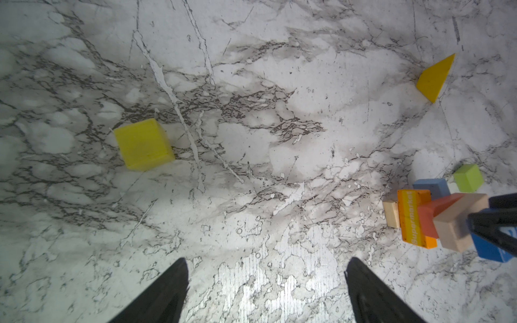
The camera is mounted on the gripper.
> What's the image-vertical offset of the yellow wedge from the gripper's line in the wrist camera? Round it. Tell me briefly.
About 8 cm up.
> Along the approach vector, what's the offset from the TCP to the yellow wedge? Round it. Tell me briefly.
Around 20 cm to go.
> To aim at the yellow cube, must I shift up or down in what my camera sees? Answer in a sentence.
That's a move up.
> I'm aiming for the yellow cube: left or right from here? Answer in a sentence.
For the yellow cube, it's left.
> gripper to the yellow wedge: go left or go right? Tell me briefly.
Should be right.
